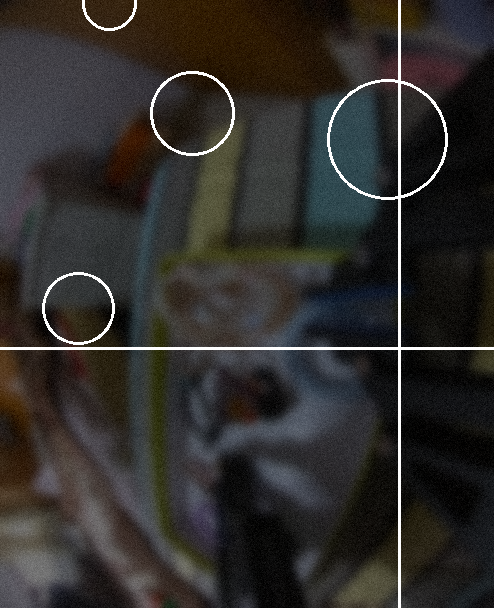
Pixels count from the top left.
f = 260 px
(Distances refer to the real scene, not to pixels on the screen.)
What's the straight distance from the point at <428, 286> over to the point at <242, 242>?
12 centimetres

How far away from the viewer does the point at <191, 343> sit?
14 centimetres

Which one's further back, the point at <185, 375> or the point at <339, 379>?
the point at <185, 375>

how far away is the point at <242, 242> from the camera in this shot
17 centimetres

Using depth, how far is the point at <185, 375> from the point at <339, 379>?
11 centimetres

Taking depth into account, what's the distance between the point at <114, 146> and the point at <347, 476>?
117 centimetres

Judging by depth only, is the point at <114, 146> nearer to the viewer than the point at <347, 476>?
no

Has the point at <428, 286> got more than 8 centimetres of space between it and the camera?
yes

